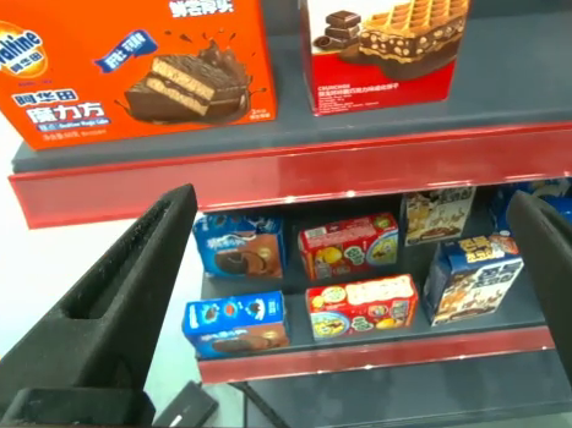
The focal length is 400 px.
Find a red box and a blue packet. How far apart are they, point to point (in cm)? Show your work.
Red box: pixel (364, 306), depth: about 54.4 cm
Blue packet: pixel (234, 324), depth: about 52.7 cm
Difference across the image: about 17.5 cm
Depth difference = 54.4 - 52.7 = 1.7 cm
Distance = sqrt(difference across the image^2 + depth difference^2) = sqrt(17.5^2 + 1.7^2) = 17.6 cm
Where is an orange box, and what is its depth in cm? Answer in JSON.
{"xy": [97, 71], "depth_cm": 24.0}
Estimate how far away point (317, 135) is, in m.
0.272
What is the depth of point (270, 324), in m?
0.530
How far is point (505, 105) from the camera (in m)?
0.276
